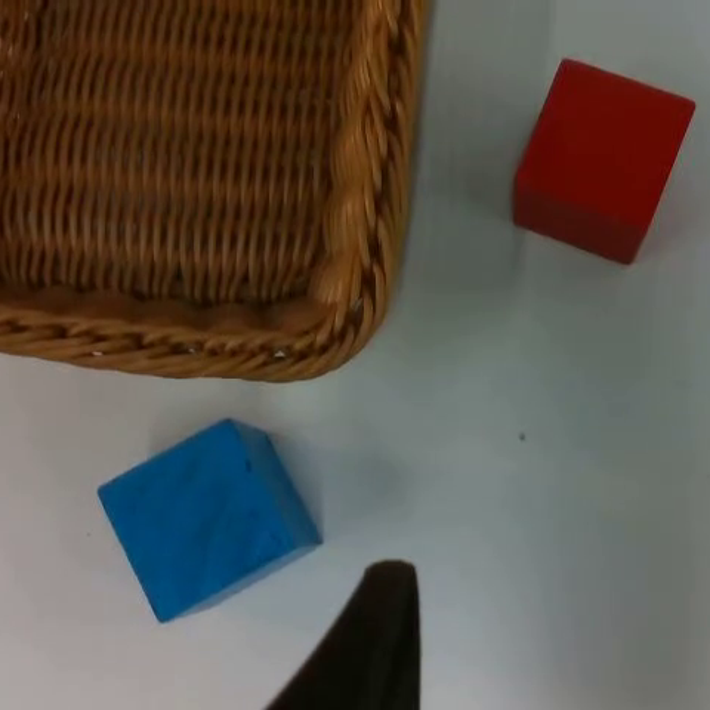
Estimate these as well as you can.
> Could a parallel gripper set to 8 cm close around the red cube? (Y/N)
Y
